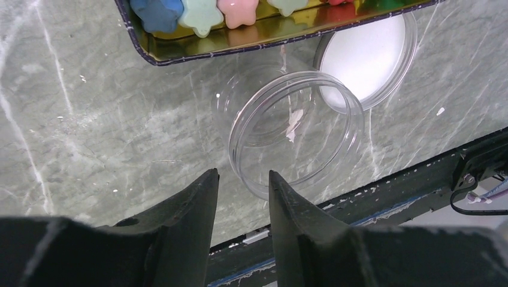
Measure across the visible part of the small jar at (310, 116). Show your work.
Real size ~ 12.5 cm
Opposite edges: (220, 132), (362, 107)
Size in the image = sqrt((362 - 220)**2 + (132 - 107)**2) = 144 px
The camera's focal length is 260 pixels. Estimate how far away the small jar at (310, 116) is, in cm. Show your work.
Depth = focal length * real size / size in the image = 260 * 12.5 / 144 = 22.6 cm
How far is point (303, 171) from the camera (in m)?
0.258
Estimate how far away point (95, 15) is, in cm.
13.4
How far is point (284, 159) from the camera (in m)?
0.239
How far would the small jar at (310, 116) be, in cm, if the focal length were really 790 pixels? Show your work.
Depth = focal length * real size / size in the image = 790 * 12.5 / 144 = 68.6 cm
